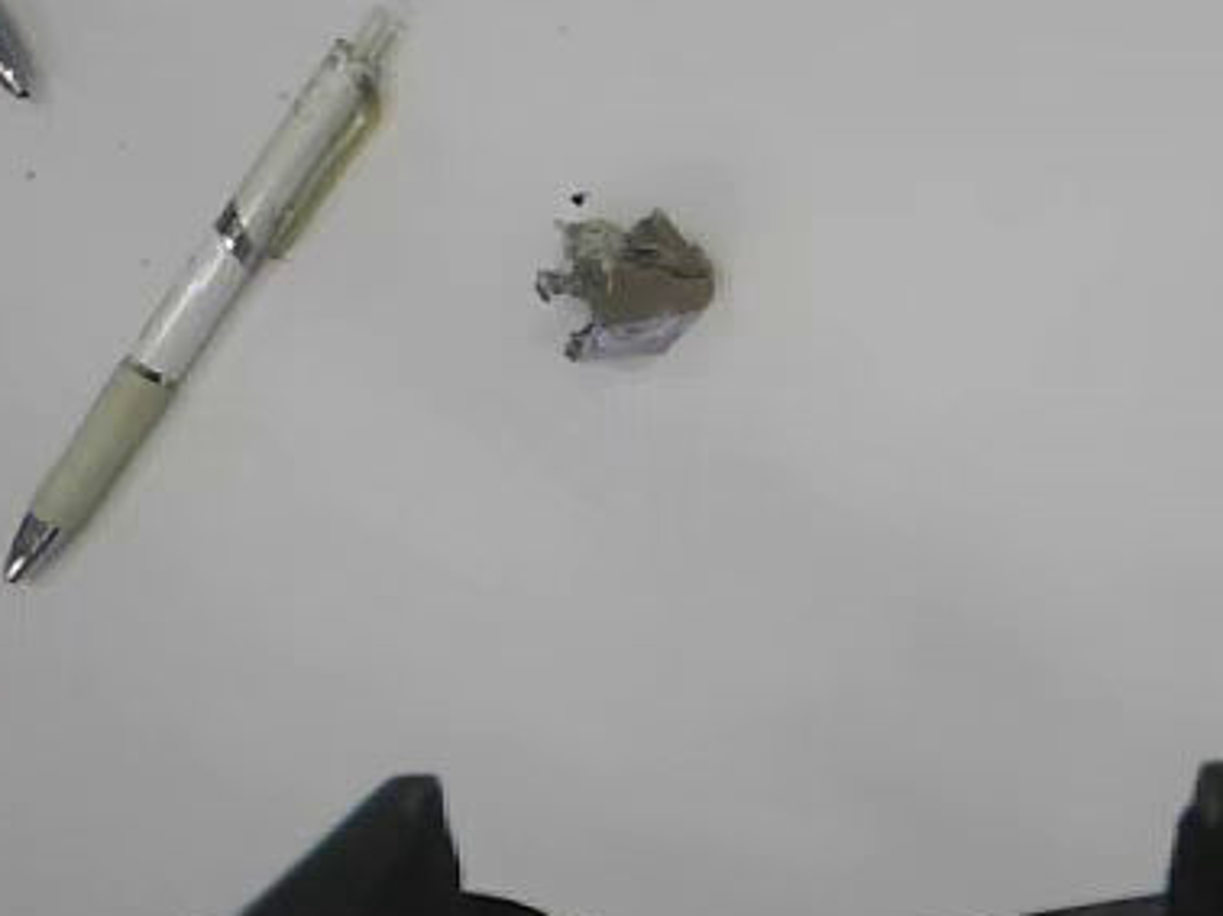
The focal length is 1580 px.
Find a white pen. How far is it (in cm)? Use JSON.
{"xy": [334, 114], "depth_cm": 35.7}
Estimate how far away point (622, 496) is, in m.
0.35
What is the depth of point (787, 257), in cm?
35.7
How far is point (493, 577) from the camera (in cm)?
35.5
